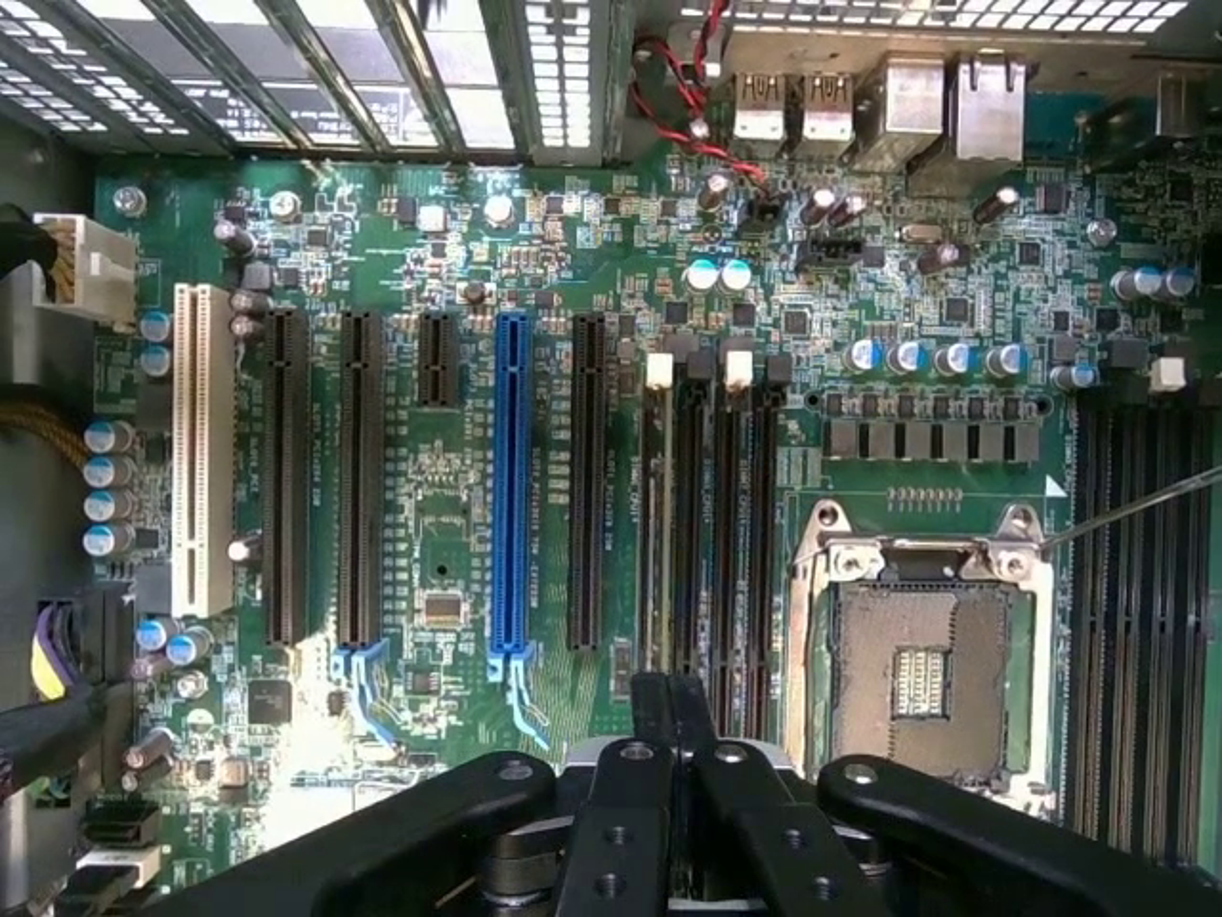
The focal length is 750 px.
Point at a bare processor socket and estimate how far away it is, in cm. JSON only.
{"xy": [923, 660], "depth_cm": 21.1}
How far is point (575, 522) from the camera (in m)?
0.207
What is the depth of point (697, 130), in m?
0.195
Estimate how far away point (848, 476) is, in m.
0.211
